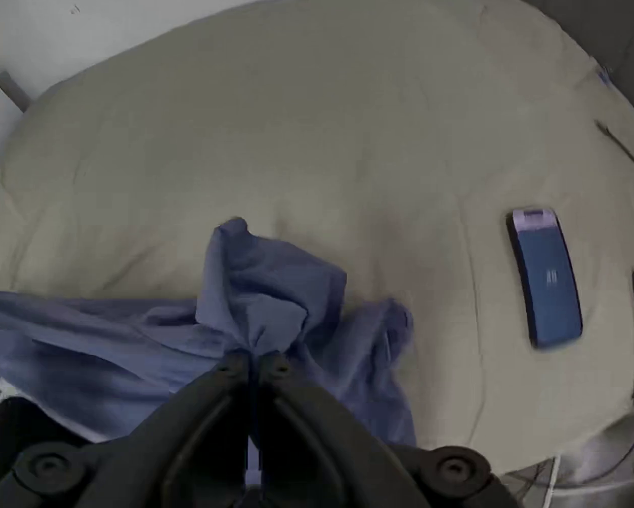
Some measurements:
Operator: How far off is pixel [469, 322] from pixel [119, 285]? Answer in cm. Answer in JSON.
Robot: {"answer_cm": 40.0}
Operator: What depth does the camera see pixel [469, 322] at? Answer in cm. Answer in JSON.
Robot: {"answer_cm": 25.3}
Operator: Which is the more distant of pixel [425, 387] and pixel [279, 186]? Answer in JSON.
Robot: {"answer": "pixel [279, 186]"}
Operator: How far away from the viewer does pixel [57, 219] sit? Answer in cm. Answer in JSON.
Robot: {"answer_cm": 37.2}
